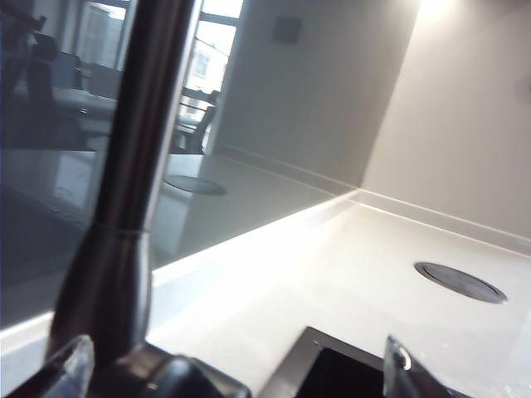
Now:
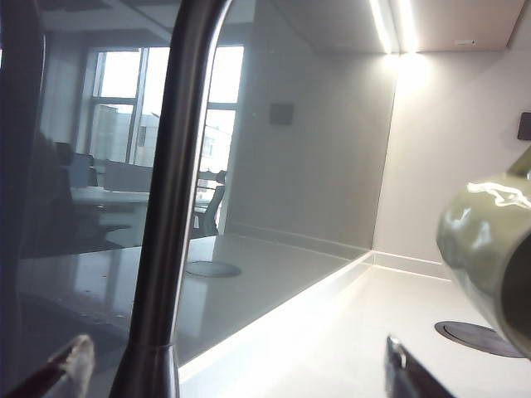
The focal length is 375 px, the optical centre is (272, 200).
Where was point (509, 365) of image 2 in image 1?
[482, 309]
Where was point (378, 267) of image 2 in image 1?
[363, 205]
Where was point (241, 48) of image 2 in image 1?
out of view
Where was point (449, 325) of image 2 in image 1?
[429, 266]
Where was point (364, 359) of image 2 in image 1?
[343, 287]
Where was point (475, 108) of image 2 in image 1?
[493, 51]
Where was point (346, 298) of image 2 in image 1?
[329, 231]
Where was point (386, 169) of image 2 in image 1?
[388, 107]
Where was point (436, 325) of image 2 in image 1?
[415, 264]
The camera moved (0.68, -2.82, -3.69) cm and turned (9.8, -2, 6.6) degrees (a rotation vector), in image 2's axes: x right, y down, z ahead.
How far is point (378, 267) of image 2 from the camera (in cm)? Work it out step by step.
Match in image 1: (363, 205)
Lens distortion: small
With the camera's turn undone = (363, 205) rotated by (-9.8, 2, -6.6) degrees = (382, 259)
Disparity in y = 259 - 267 = -8 px, too small to triangulate
Depth by eye ≈ 131.6 cm
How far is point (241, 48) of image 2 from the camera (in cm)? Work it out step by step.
Match in image 1: out of view, so can't triangulate
Depth by eye ≈ 41.3 cm
